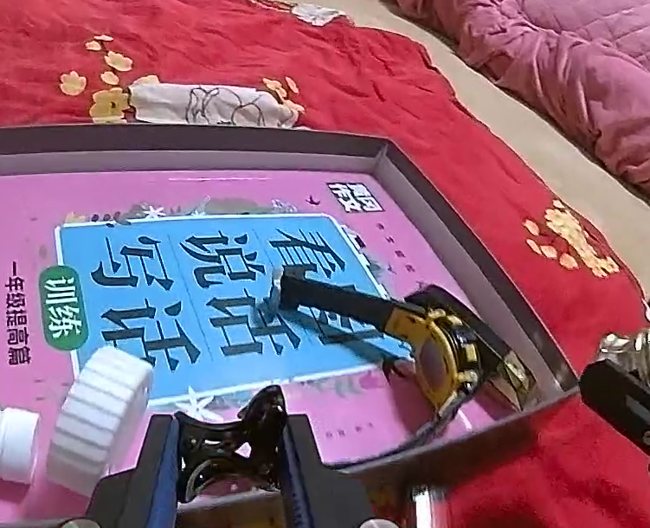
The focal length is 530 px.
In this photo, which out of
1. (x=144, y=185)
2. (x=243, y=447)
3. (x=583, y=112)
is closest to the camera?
(x=243, y=447)

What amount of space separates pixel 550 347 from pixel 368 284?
0.358 ft

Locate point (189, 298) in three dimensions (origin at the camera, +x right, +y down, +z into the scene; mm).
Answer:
(-64, 16, 247)

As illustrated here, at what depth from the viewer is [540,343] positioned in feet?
0.906

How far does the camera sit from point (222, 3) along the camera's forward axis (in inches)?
24.33

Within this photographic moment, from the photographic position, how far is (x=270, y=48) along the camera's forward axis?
562mm

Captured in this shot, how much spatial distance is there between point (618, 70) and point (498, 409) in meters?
0.697

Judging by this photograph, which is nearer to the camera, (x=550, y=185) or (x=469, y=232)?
(x=469, y=232)

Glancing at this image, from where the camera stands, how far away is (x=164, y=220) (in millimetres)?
282

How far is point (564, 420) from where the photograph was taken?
0.906 ft

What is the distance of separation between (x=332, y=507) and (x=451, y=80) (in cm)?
74.7

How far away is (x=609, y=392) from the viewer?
0.165 metres

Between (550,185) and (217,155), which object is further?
(550,185)

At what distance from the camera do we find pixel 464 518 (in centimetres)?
21.4

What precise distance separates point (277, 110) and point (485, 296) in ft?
0.725

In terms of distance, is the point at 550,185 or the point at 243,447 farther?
the point at 550,185

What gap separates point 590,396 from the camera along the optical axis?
171 mm

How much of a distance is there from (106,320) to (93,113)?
0.195 m

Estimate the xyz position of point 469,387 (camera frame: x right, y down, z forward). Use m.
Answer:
(0.063, 0.051, 0.217)

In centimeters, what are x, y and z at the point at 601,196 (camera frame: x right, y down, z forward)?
(36.0, -8.8, 61.6)

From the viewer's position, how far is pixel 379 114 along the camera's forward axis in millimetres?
507

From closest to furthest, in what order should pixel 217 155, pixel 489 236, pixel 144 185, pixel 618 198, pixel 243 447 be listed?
pixel 243 447 → pixel 144 185 → pixel 217 155 → pixel 489 236 → pixel 618 198

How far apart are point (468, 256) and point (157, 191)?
192mm
